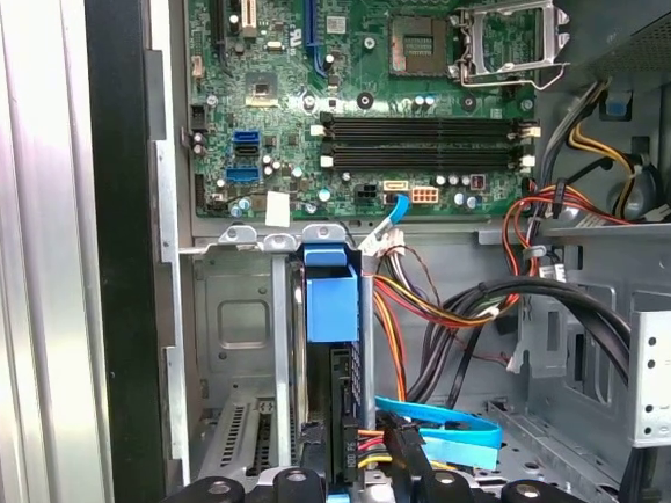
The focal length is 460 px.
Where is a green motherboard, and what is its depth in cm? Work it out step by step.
Pixel: (319, 94)
Edges: (190, 108), (533, 108)
Apparent size = 533 - 190 = 343 px
Actual size ~ 24.4 cm
Depth = focal length * actual size / apparent size = 460 * 24.4 / 343 = 32.7 cm
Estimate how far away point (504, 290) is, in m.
0.292
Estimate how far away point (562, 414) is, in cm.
31.3
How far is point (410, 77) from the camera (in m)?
0.325
